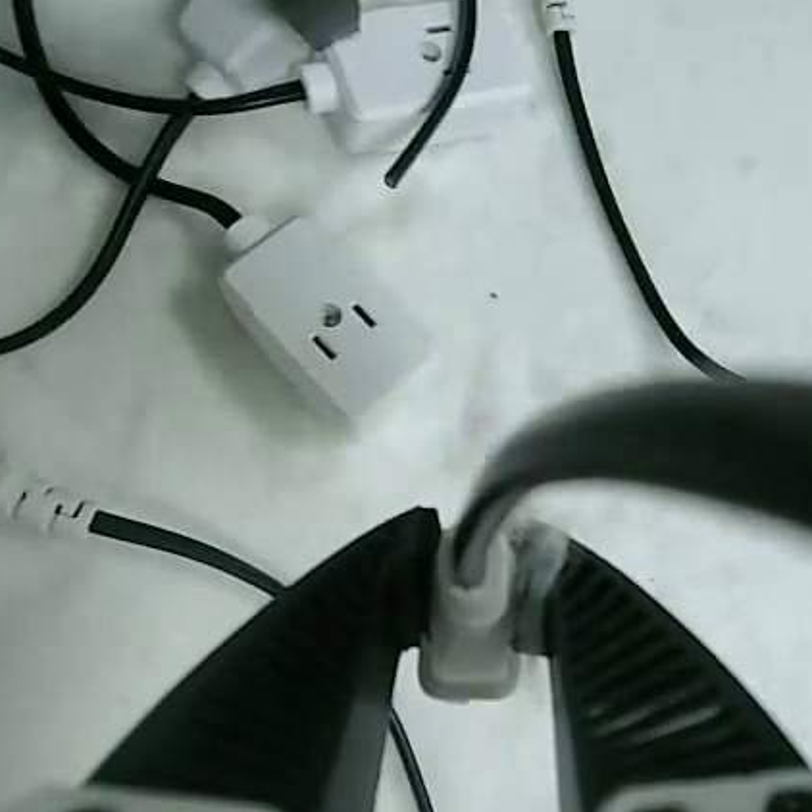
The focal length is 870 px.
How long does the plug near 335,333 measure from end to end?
~5.3 cm
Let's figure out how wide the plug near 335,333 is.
~2.9 cm
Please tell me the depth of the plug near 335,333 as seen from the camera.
~19.6 cm
